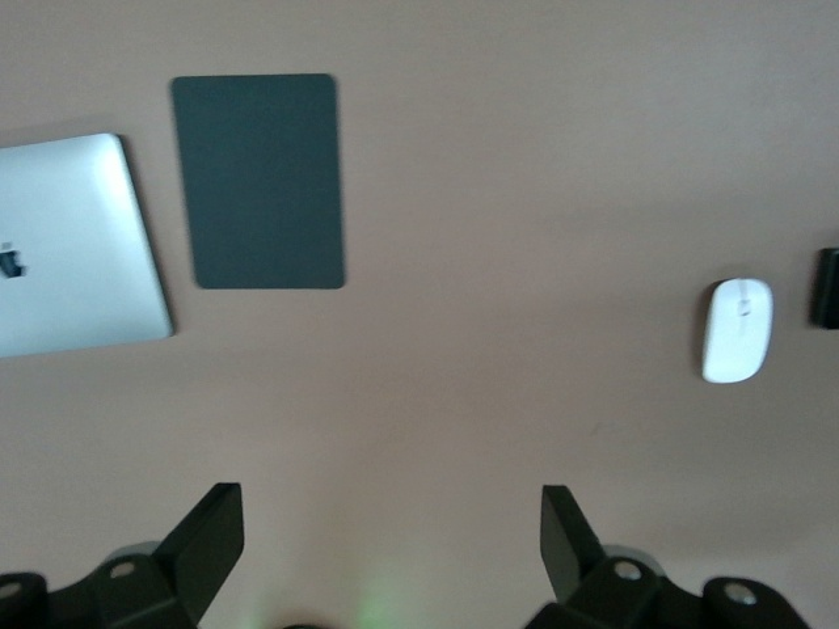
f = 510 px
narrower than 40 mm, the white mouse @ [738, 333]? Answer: no
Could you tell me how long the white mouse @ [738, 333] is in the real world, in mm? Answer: ~110 mm
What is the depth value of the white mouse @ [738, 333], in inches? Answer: ~20.3 in
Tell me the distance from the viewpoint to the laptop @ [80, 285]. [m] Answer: ~0.534 m
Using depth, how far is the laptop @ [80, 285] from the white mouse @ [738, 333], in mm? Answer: ~688 mm
